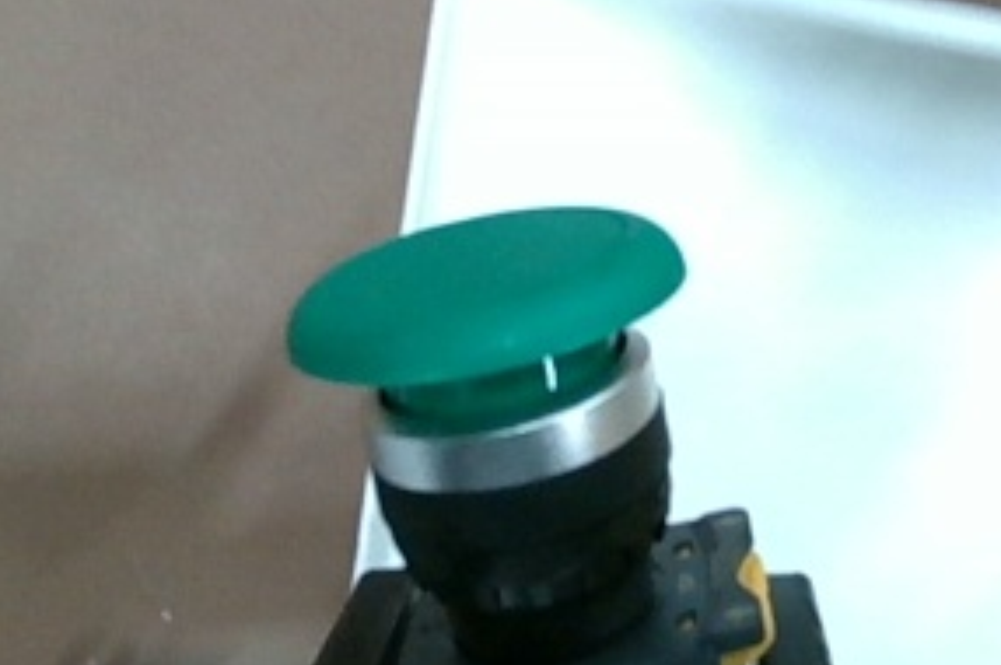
Any idea how wide the green cap is in millimetres?
roughly 38 millimeters
